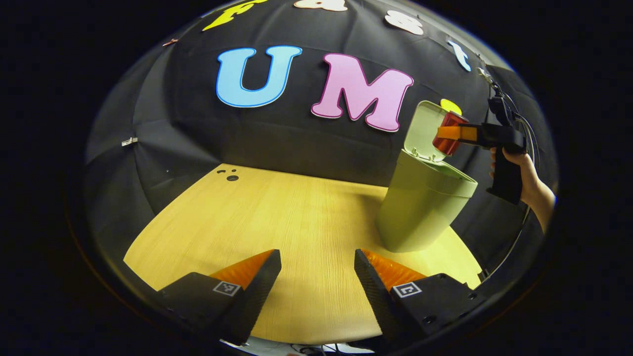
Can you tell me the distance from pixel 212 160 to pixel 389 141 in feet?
2.71

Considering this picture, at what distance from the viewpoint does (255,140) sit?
1.986ft

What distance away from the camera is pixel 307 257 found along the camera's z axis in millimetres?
349

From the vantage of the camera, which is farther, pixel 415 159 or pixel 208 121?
pixel 208 121

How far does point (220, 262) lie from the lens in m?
0.27

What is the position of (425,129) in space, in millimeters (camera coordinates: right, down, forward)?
(305, -171, 344)

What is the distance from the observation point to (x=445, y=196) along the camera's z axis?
9.73 inches

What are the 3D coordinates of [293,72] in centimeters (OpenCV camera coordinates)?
(-8.3, -44.2, 42.5)

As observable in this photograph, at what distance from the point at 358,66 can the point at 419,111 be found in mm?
294

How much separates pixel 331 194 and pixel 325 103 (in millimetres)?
407

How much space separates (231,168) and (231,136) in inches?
8.05

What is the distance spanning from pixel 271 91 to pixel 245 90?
0.10m

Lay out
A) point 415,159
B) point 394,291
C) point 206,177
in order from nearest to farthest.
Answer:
1. point 394,291
2. point 415,159
3. point 206,177

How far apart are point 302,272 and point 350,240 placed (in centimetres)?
18.2

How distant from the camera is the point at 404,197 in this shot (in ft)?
1.14

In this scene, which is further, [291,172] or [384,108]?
[291,172]

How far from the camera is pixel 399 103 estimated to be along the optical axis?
0.47 metres

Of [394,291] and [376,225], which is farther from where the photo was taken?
[376,225]

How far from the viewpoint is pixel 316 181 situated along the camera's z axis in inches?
29.04

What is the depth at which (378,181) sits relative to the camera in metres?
0.71

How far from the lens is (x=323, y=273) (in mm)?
309

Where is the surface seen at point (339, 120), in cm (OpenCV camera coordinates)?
(8.5, -26.3, 54.6)

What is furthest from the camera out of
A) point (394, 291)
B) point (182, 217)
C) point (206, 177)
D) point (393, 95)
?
point (206, 177)
